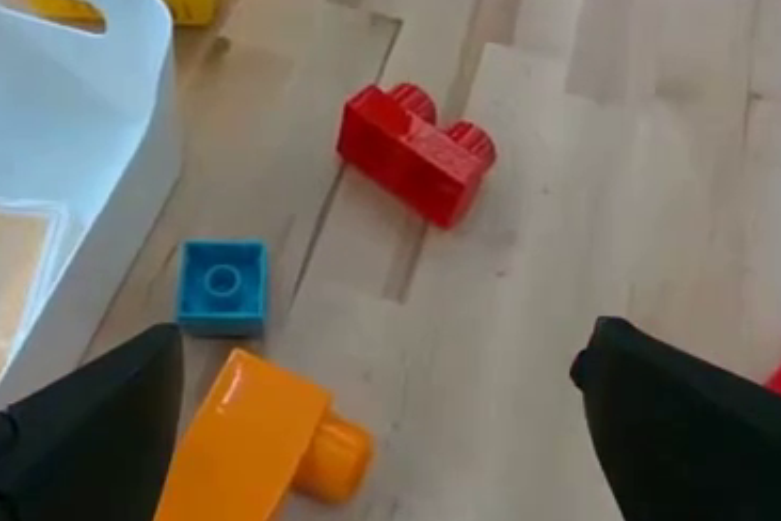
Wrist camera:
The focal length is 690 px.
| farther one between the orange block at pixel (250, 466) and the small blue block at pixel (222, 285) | the small blue block |
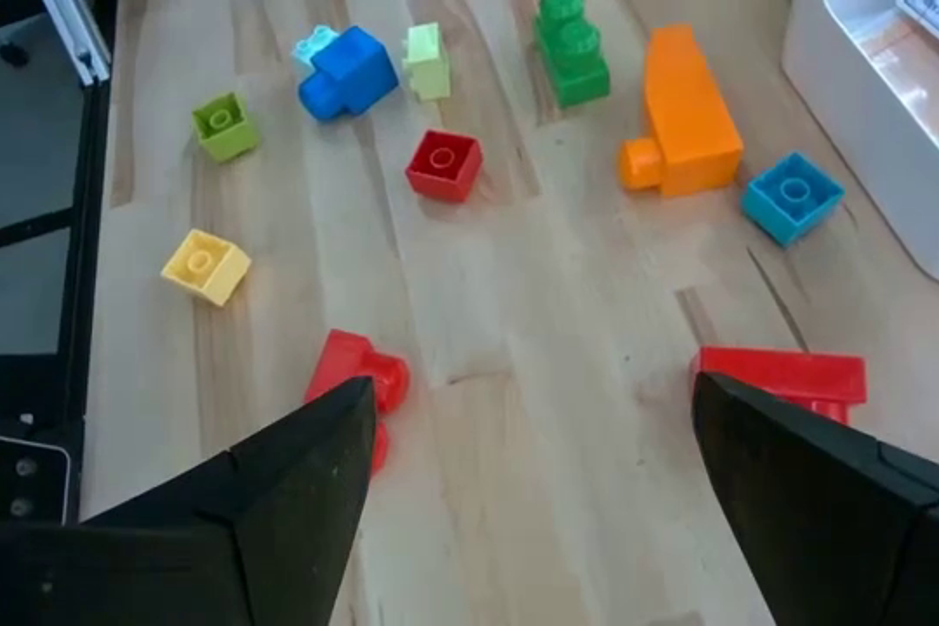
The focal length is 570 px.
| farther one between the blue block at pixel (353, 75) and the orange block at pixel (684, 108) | the blue block |
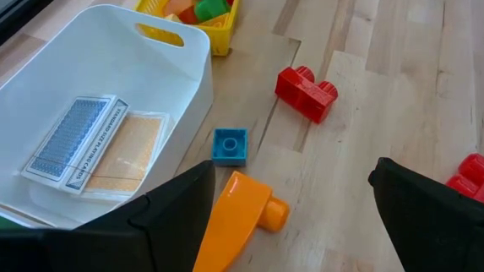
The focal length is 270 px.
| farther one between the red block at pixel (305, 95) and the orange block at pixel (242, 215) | the red block |
